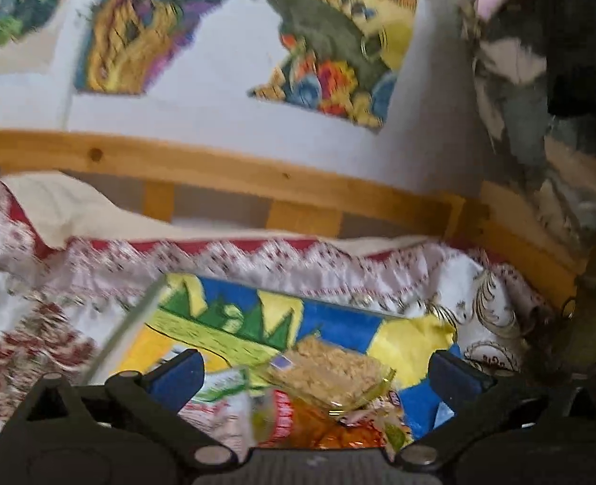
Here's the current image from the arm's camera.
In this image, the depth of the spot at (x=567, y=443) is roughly 5 cm.
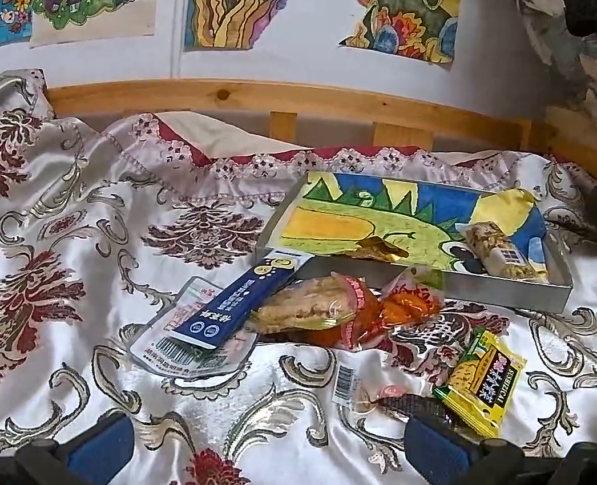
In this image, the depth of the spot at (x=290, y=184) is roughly 66 cm.
